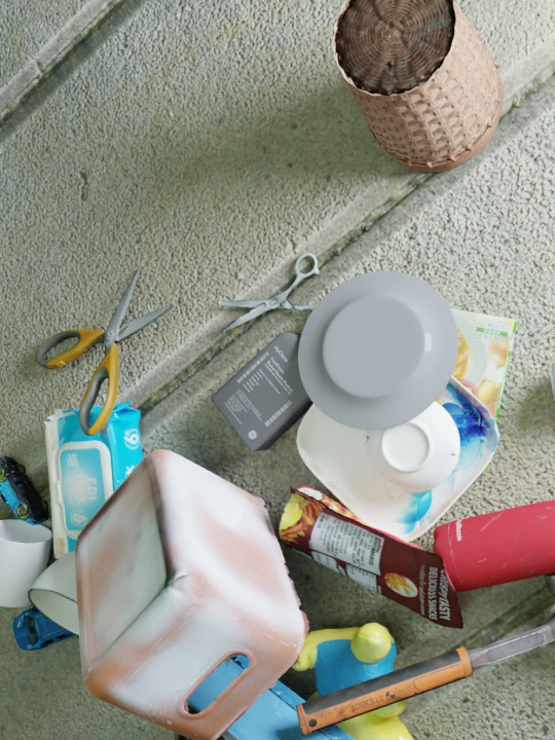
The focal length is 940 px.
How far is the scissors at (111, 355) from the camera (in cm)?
115.4
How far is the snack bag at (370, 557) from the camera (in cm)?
100.4
